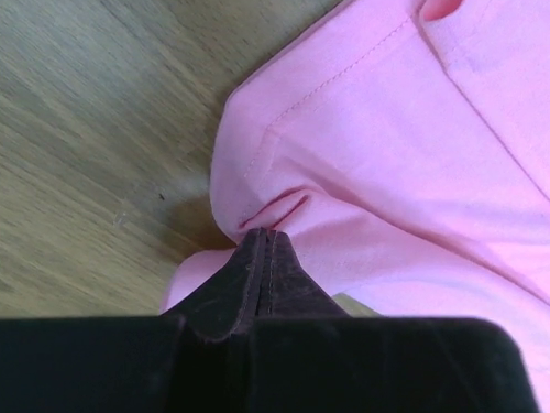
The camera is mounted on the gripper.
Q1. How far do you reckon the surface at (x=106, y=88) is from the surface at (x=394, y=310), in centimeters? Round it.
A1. 16 centimeters.

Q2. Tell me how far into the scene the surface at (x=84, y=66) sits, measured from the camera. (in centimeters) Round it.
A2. 13 centimeters.

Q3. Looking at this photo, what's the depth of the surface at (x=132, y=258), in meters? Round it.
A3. 0.18 meters.

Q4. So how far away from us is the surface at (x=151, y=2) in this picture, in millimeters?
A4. 127 millimeters.

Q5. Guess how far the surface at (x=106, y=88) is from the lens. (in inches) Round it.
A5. 5 inches.

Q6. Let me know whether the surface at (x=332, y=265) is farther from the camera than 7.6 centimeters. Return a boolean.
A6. True

